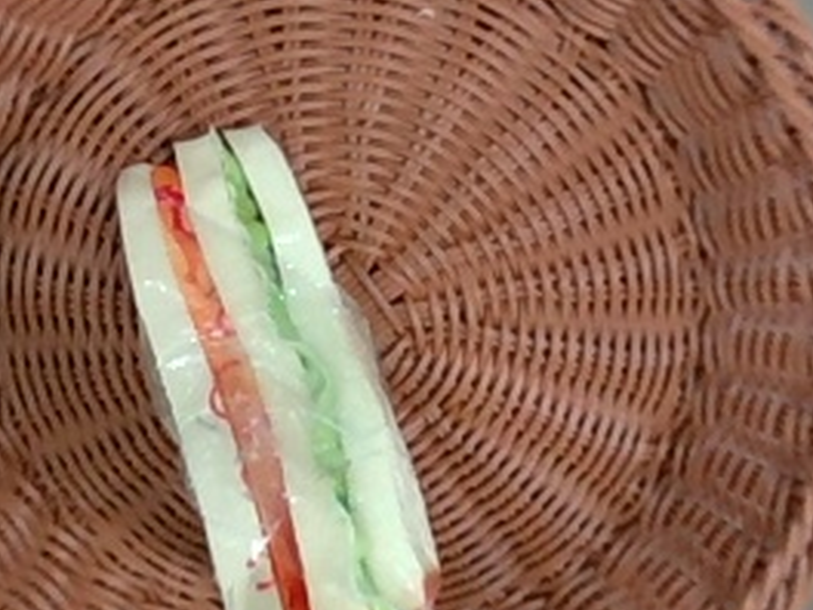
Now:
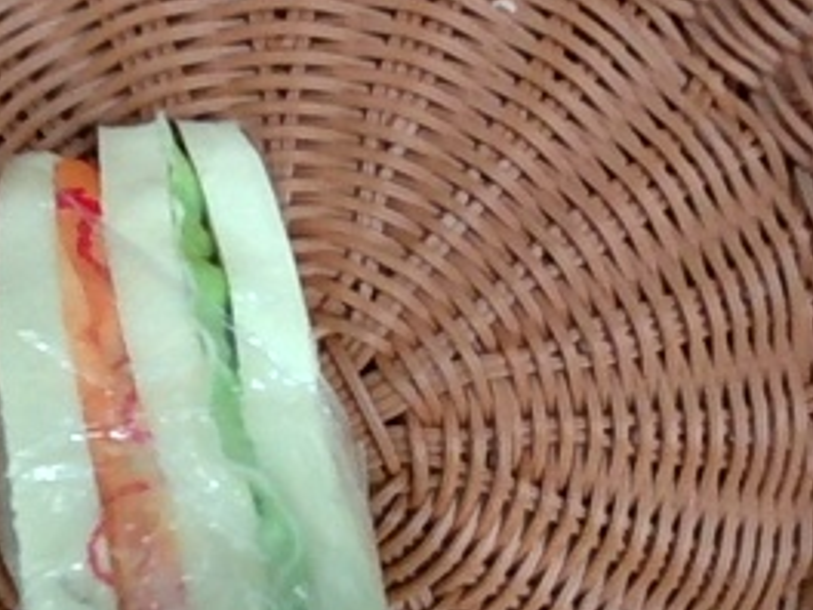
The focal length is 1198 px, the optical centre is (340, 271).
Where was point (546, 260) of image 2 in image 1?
[479, 180]
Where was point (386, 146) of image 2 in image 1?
[361, 122]
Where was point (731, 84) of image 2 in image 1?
[591, 39]
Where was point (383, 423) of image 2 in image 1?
[389, 303]
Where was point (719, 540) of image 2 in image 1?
[629, 348]
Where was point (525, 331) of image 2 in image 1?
[472, 229]
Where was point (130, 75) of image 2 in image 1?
[188, 102]
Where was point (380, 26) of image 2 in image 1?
[345, 42]
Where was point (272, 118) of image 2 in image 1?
[284, 116]
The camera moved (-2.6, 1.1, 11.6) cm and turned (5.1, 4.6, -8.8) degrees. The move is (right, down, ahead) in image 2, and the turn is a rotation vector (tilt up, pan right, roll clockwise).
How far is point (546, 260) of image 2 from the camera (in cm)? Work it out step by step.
Match in image 1: (479, 180)
Lens distortion: small
Corrected for the turn = (479, 180) rotated by (-5.1, -4.6, 8.8) degrees = (386, 301)
Shift in x = 386 - 546 = -160 px
Pixels from centre = 386 - 340 = 46 px
Depth = (focal length * move right - pixels from centre * move ahead) / shift = (1198 * (-2.6) - 46 * 11.6) / (-160) = (-3114.8 - 533.6) / (-160) = -3648.4 / (-160) = 22.8 cm
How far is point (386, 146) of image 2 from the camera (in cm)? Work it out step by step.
Match in image 1: (361, 122)
Lens distortion: small
Corrected for the turn = (361, 122) rotated by (-5.1, -4.6, 8.8) degrees = (280, 226)
Shift in x = 280 - 386 = -106 px
Pixels from centre = 280 - 340 = -60 px
Depth = (focal length * move right - pixels from centre * move ahead) / shift = (1198 * (-2.6) - (-60) * 11.6) / (-106) = (-3114.8 - (-696)) / (-106) = -2418.8 / (-106) = 22.8 cm
